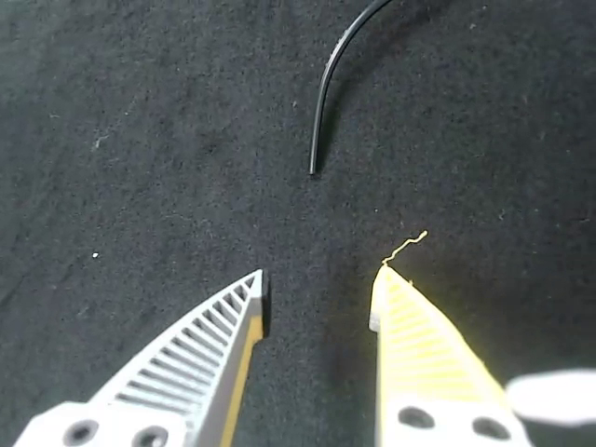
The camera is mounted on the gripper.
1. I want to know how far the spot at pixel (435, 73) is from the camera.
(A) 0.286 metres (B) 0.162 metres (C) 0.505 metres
B
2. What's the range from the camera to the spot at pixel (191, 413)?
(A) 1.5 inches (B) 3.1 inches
B
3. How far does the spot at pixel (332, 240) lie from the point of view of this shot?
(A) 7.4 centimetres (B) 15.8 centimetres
B
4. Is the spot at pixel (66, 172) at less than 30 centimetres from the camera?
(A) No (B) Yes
B
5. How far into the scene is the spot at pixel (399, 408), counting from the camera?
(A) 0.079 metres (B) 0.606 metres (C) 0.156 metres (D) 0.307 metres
A
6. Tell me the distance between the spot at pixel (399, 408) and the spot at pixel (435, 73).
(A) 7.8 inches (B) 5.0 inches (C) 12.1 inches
B
